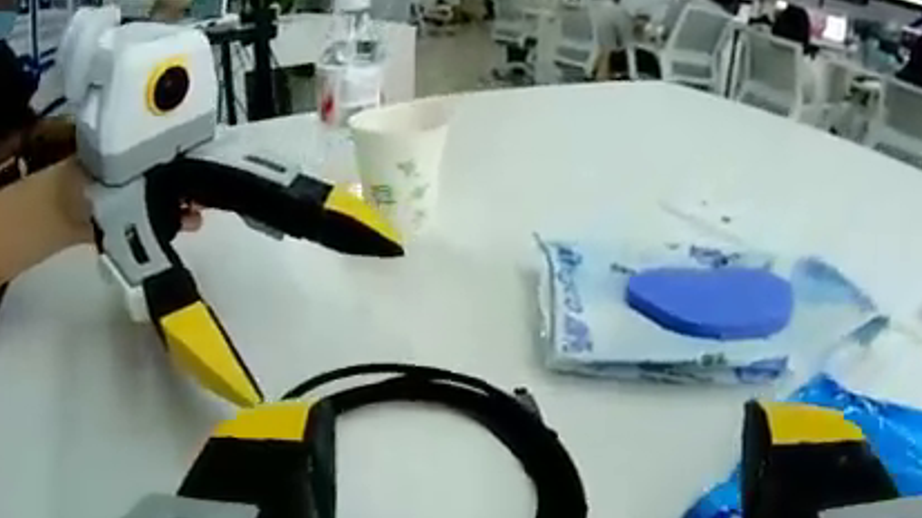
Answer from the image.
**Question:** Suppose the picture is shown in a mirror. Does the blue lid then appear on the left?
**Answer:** Yes.

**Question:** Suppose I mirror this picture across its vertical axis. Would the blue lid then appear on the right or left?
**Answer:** Left.

